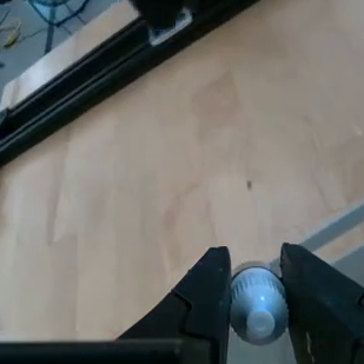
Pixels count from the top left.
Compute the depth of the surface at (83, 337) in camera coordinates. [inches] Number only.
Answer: 12.7
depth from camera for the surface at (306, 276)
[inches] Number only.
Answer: 3.2
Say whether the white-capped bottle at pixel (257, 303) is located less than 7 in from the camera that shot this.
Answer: Yes
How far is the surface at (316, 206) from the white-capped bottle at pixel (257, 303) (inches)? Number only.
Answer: 7.2
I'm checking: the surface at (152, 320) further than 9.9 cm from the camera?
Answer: No
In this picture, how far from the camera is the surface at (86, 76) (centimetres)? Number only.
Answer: 51.9
